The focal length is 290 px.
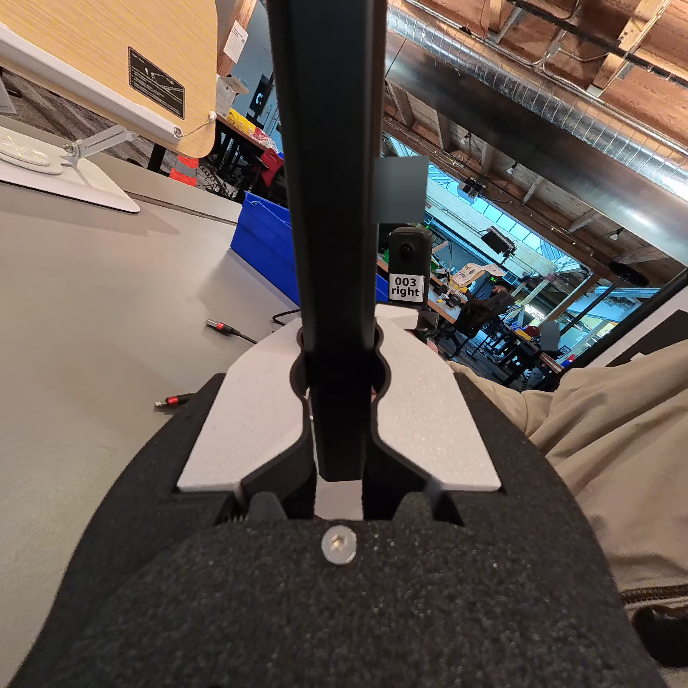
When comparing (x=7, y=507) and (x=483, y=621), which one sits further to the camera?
(x=7, y=507)

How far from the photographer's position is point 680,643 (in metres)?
0.178

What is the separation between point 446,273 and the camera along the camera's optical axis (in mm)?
3006

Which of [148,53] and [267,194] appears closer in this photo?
[148,53]

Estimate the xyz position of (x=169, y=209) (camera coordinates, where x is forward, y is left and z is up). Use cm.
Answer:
(51.2, 31.0, 23.9)

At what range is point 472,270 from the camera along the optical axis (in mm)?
2619

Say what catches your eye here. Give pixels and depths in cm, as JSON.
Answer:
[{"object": "bench", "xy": [93, 297], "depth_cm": 25.4}, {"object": "black USB hub", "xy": [331, 223], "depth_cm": 7.7}]

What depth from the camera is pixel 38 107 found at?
7.698 feet

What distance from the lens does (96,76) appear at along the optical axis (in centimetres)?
30.3

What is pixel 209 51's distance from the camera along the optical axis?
0.406 metres

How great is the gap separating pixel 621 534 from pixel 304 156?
362 mm

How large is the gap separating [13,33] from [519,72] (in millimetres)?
4219

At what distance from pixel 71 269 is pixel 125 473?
30.1cm

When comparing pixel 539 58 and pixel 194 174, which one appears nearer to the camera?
pixel 194 174

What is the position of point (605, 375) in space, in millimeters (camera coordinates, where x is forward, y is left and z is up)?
(366, -332, -40)

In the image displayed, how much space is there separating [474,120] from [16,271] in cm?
481.5

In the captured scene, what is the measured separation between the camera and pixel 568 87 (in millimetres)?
2868

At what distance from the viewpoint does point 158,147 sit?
242.3cm
